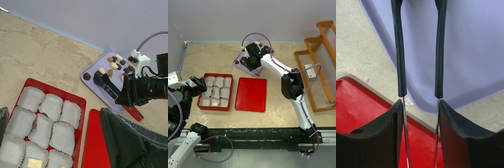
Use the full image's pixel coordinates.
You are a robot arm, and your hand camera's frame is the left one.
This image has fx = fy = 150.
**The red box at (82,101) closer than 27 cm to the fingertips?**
No

